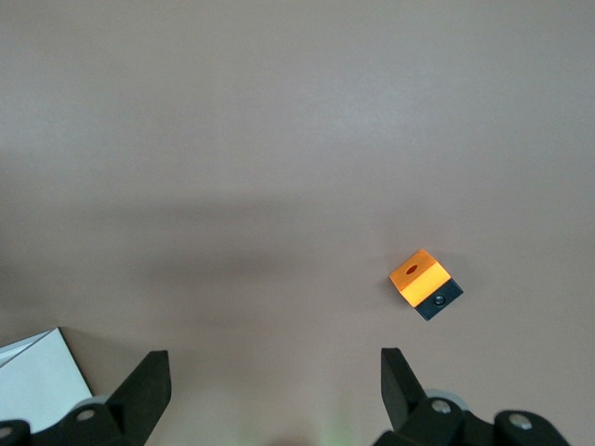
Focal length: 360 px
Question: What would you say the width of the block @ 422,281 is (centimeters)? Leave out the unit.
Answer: 9.0

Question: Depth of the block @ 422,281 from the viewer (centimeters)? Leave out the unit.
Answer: 52.7

